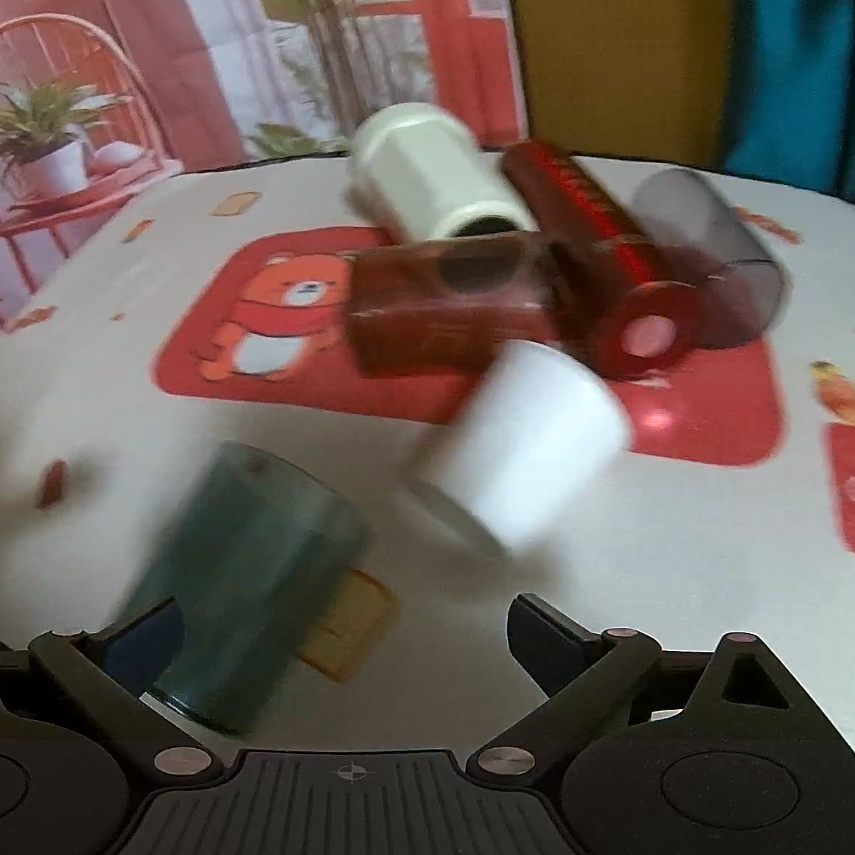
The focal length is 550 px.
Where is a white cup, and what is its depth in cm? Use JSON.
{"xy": [541, 425], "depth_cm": 18.4}
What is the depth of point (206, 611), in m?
0.17
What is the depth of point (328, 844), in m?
0.04
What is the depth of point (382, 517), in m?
0.24
